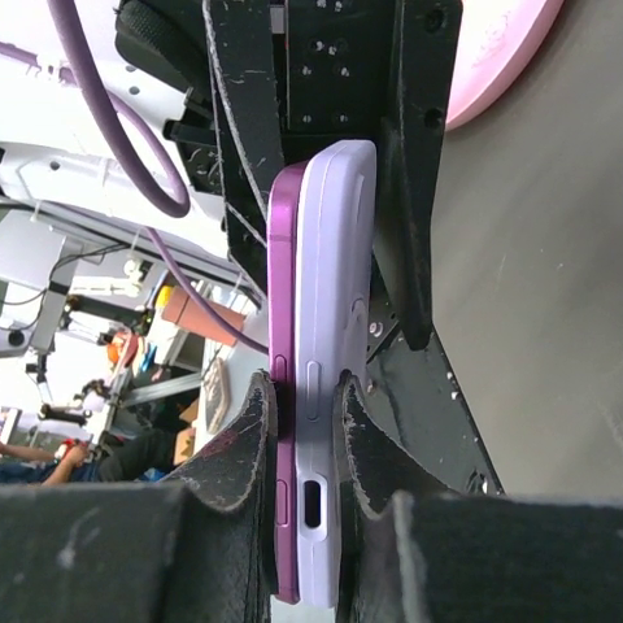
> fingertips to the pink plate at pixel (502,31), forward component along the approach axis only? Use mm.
approx. 383 mm
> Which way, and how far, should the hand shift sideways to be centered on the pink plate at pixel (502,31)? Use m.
0.157 m right
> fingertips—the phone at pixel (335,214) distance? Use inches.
approx. 2.0 in
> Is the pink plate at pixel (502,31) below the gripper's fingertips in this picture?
no
